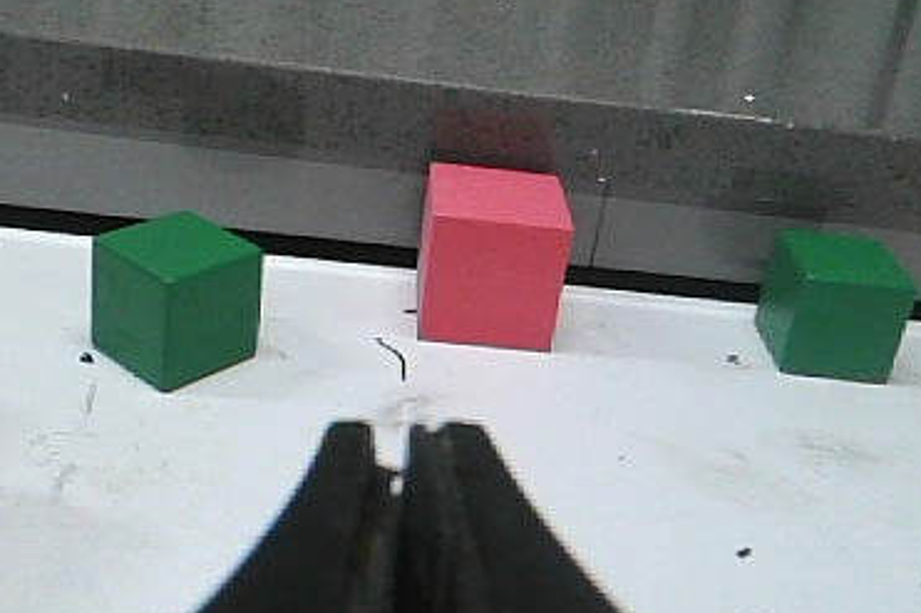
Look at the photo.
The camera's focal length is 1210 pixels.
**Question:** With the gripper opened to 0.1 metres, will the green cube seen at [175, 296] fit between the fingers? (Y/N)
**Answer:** Y

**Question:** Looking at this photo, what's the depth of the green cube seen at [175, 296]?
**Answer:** About 449 millimetres.

